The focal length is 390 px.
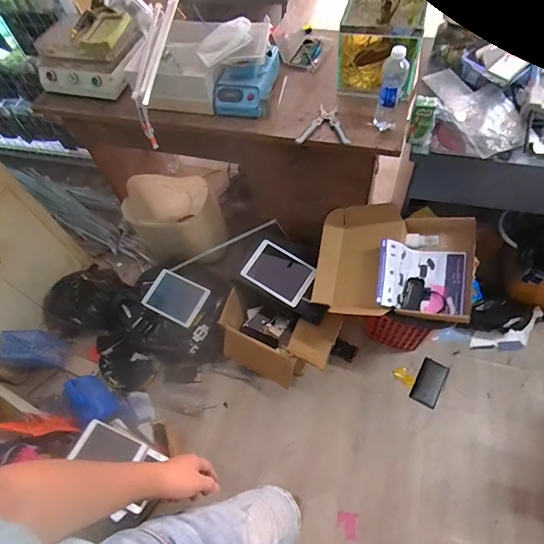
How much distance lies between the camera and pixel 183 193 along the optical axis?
1565 mm

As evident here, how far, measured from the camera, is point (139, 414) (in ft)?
4.558

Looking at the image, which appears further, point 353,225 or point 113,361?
point 113,361

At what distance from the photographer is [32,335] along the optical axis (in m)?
1.474

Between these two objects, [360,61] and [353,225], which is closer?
[360,61]

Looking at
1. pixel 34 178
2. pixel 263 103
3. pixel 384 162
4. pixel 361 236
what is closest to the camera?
pixel 263 103

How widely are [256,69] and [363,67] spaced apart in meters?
0.313

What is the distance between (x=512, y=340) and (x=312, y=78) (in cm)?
116.7

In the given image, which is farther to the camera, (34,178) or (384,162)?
(34,178)

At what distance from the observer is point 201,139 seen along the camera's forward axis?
1178mm

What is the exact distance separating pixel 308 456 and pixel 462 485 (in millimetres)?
501

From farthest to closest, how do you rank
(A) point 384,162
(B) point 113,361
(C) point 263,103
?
1. (A) point 384,162
2. (B) point 113,361
3. (C) point 263,103

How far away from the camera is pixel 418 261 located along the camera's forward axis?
1.226 m

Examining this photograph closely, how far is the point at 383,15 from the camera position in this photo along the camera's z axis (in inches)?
41.88

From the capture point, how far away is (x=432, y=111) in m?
0.932

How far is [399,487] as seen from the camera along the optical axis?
1.268 m

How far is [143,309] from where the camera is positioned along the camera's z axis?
1476 mm

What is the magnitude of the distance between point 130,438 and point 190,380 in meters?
0.349

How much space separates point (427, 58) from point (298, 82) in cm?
39.6

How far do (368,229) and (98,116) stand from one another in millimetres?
963

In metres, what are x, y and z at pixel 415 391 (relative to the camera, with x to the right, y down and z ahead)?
(0.517, 0.430, 1.410)

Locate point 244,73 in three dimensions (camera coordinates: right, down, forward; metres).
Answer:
(-0.075, -0.545, 1.076)

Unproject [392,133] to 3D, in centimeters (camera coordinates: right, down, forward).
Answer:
(32.6, -37.5, 105.6)
